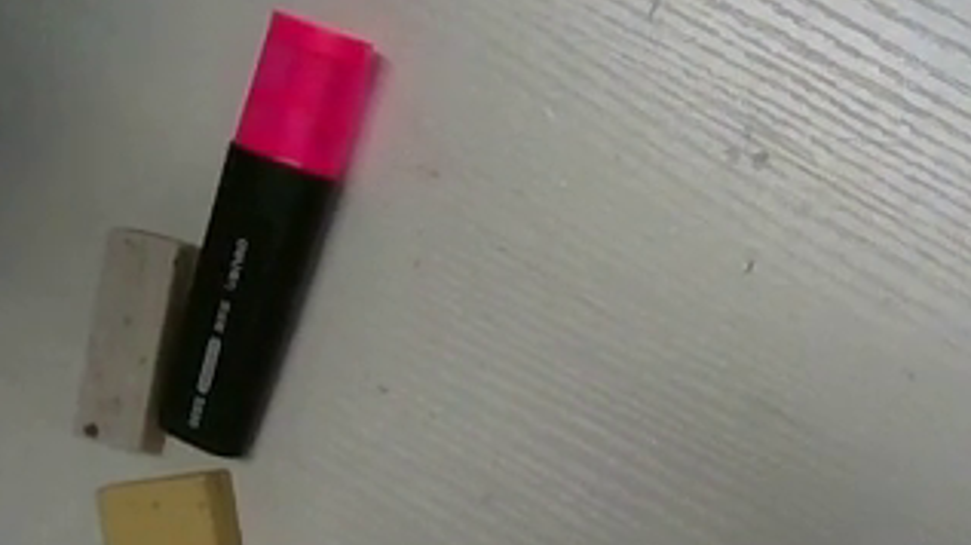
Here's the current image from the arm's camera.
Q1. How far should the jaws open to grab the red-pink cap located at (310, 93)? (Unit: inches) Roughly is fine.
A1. About 1 in

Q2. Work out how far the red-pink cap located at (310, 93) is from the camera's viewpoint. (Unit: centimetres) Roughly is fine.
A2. About 27 cm

